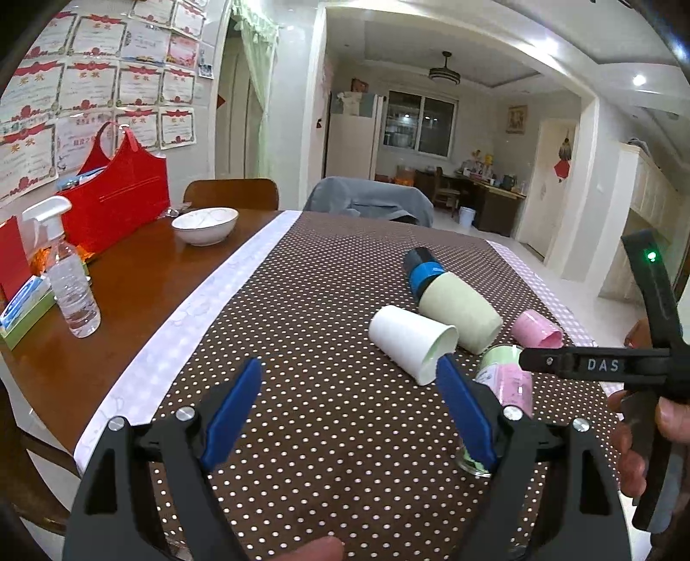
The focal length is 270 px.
Q: What is the distance between the pink cup @ column 537, row 330 and the pale green cup @ column 459, row 311, measured point to point? A rough figure will do.
A: I get 13 centimetres.
Q: Is it the spot at pixel column 234, row 273 or the white paper cup @ column 412, row 339 that's farther from the camera?
A: The spot at pixel column 234, row 273 is farther.
Q: Depth reading at the pink cup @ column 537, row 330? A rough figure will do.
A: Somewhere near 30 centimetres.
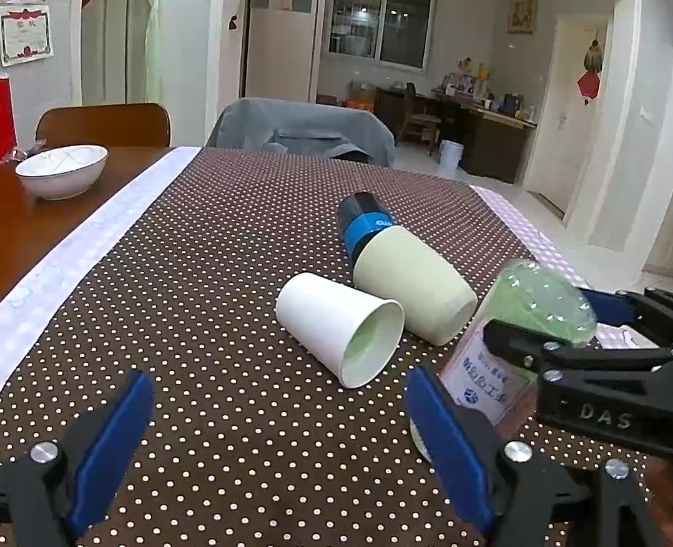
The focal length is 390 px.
Q: What is the distance between the white paper cup @ column 338, row 329 and the spot at pixel column 359, row 235, measured point to point? A rough figure will do.
A: I get 16 centimetres.
Q: Is it the spot at pixel column 570, row 216 or the spot at pixel column 302, row 292 that's farther from the camera?
A: The spot at pixel column 570, row 216 is farther.
Q: Depth reading at the white paper cup @ column 338, row 329? A rough figure will do.
A: Somewhere near 27 centimetres.
